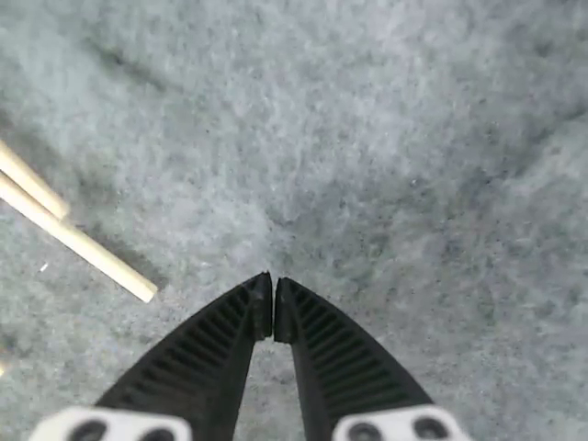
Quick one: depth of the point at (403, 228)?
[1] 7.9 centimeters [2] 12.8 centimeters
2
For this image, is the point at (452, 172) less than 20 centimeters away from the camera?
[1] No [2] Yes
2
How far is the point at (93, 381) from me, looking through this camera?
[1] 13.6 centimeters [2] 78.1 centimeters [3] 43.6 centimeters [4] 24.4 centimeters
1
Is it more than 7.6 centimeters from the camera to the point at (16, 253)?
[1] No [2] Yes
2
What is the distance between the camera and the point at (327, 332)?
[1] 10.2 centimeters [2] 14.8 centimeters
1
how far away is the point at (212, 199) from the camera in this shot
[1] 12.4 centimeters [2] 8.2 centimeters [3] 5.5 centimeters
1
